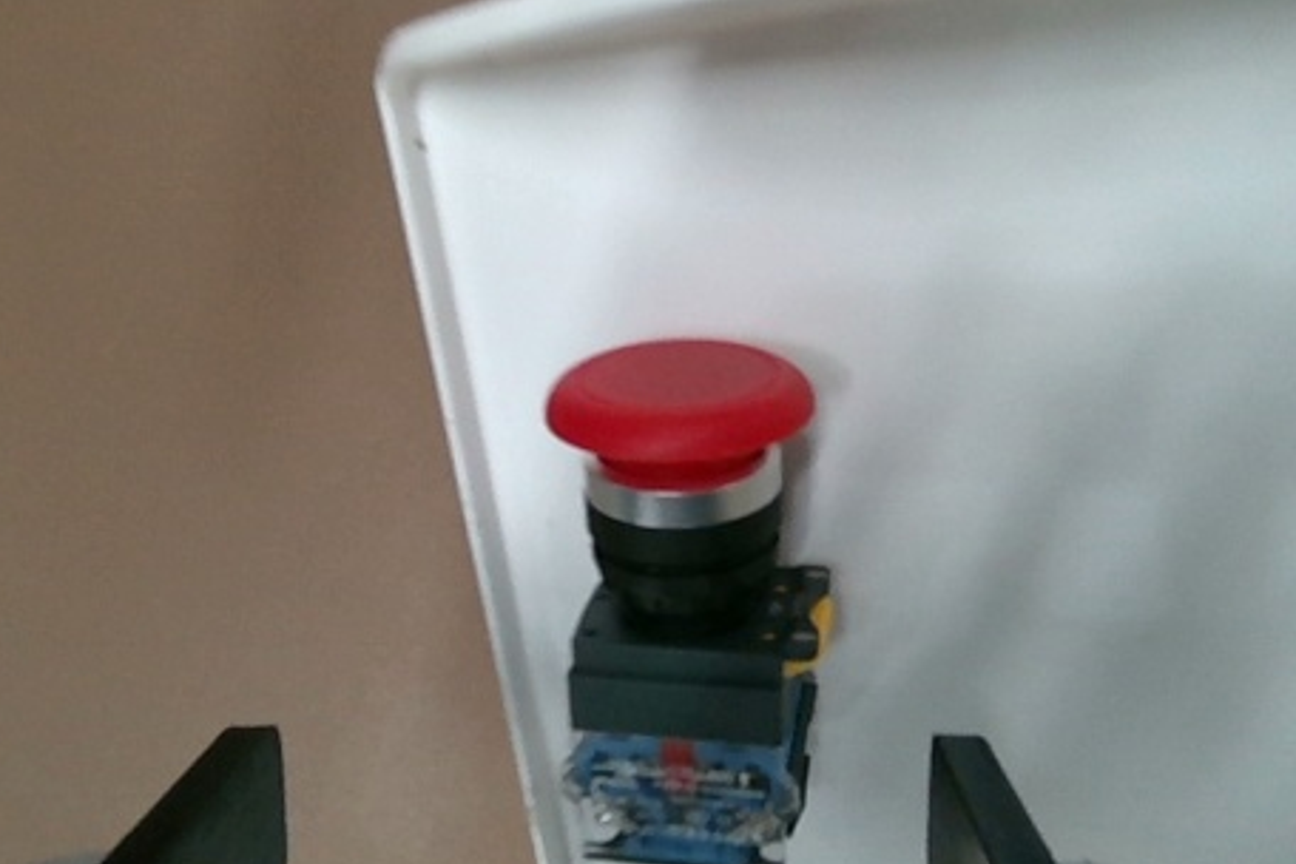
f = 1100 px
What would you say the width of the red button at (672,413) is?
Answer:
4.2cm
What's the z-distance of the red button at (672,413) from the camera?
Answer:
17.0cm
